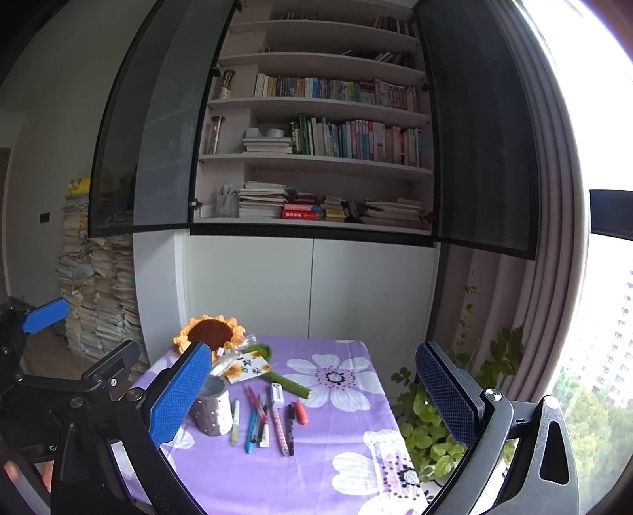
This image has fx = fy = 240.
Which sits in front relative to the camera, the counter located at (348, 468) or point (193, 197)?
the counter located at (348, 468)
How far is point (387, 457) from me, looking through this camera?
around 30.9 cm
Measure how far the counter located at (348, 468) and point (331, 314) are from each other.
around 68.6 cm
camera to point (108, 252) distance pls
around 89.9 cm
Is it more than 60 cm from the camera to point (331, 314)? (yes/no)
yes
